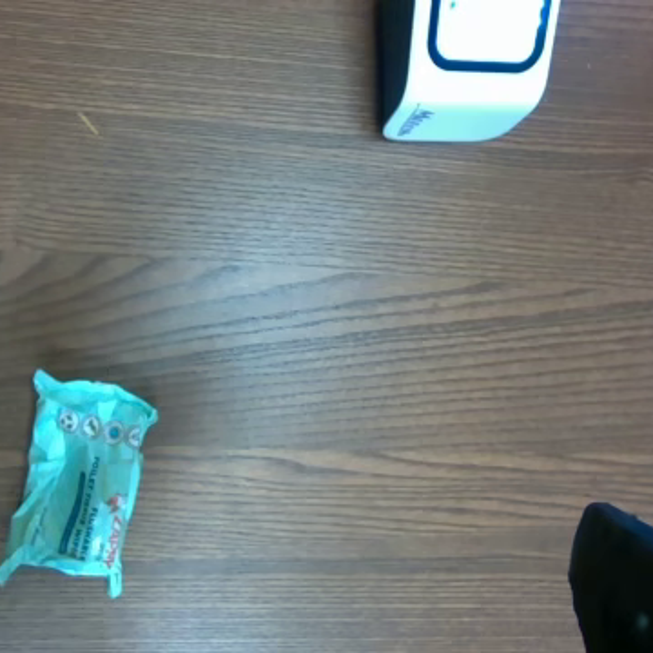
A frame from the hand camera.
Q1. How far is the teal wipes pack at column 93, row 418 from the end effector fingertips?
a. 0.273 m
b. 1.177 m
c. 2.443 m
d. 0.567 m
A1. a

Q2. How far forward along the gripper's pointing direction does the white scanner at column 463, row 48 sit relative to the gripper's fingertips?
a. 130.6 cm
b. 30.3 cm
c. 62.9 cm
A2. b

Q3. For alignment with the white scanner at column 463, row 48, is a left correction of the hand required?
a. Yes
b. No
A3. b

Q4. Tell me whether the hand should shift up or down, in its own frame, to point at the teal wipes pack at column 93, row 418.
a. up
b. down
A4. b

